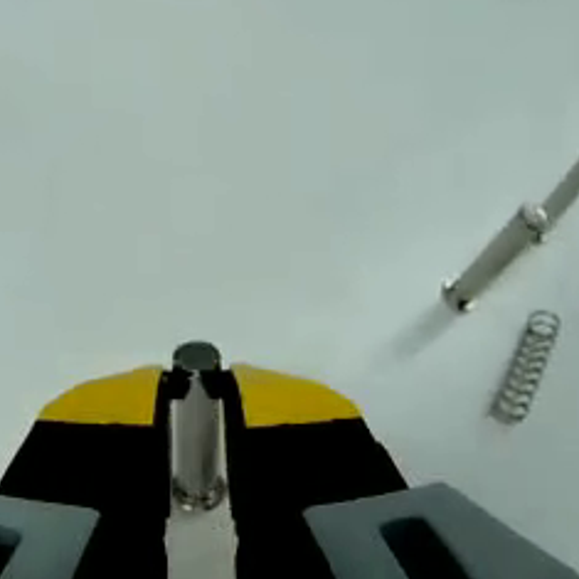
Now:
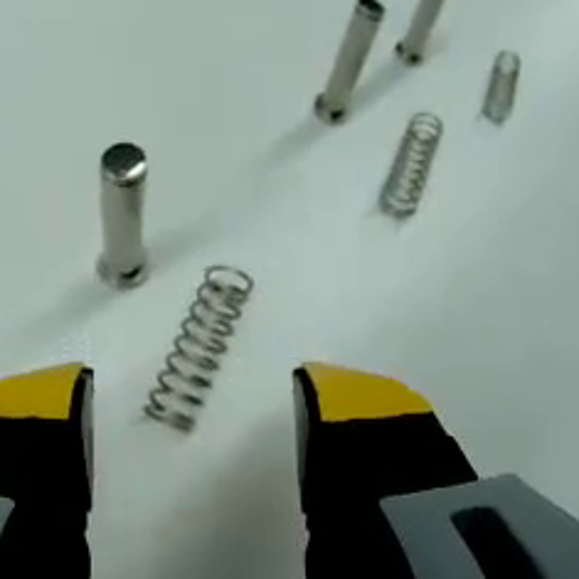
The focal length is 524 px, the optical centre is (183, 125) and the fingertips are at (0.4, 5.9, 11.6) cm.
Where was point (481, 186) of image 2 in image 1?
out of view
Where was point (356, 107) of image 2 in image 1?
[480, 291]
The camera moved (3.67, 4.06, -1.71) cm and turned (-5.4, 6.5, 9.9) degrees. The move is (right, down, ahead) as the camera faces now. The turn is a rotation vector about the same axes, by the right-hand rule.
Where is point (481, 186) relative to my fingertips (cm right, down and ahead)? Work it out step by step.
Same point in image 1: out of view, so can't triangulate
Depth by eye ≈ 20.7 cm
Right of the camera ≈ 13.4 cm
Down from the camera ≈ 2.7 cm
From the fingertips = (right, down, depth) − fingertips = (13.4, 2.7, 20.7) − (0.4, 5.9, 11.6) = (13.0, -3.2, 9.1) cm
Would closing now pinch that exact spot? no
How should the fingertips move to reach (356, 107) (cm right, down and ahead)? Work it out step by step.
Same point in image 1: (480, 291)
Lens distortion: too large to triangulate
Depth by eye ≈ 23.2 cm
Right of the camera ≈ 8.0 cm
Down from the camera ≈ -0.8 cm
From the fingertips = (right, down, depth) − fingertips = (8.0, -0.8, 23.2) − (0.4, 5.9, 11.6) = (7.6, -6.7, 11.6) cm
Would closing now pinch that exact spot? no
